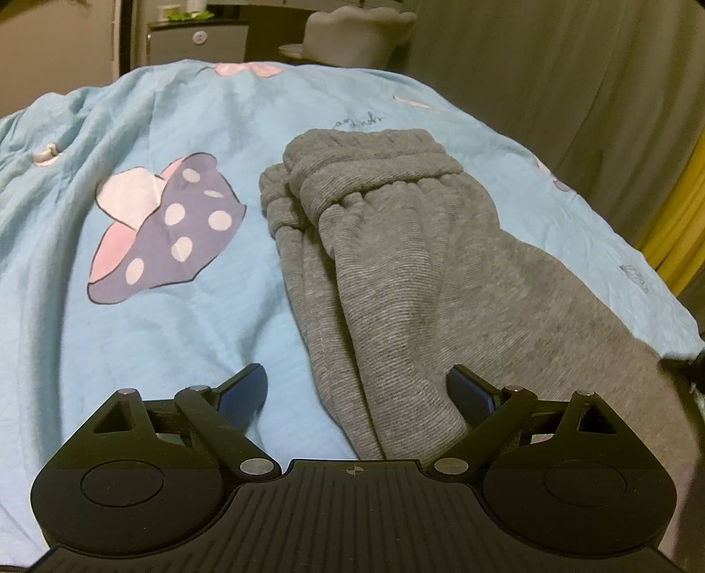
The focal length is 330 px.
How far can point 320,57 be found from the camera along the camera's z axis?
3.501 feet

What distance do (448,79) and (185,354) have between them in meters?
1.493

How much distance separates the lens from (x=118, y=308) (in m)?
0.143

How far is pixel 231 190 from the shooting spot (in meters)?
0.211

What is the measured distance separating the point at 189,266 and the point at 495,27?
4.646 ft

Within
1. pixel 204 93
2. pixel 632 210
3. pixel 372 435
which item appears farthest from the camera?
pixel 632 210

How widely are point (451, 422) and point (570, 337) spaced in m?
0.119

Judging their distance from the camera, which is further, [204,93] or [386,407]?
[204,93]

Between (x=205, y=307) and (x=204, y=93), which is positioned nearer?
(x=205, y=307)

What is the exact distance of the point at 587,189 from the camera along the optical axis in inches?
35.55

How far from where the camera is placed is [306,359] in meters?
0.154

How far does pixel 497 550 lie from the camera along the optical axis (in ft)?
0.122

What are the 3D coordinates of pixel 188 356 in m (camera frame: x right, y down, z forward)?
(-0.077, 0.028, 0.136)

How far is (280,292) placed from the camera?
17.1 centimetres

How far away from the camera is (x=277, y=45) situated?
3.485 ft

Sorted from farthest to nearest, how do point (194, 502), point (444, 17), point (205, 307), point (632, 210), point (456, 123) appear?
point (444, 17) → point (632, 210) → point (456, 123) → point (205, 307) → point (194, 502)

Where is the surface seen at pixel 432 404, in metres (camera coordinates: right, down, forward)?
(0.028, 0.040, 0.112)

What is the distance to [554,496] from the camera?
0.046m

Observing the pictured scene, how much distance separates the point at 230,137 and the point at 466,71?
128.2cm

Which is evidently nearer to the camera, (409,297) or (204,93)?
(409,297)

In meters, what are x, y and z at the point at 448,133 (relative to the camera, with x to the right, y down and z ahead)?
(0.117, -0.204, 0.373)

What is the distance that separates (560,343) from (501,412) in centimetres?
12.3

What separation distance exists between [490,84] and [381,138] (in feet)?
4.043
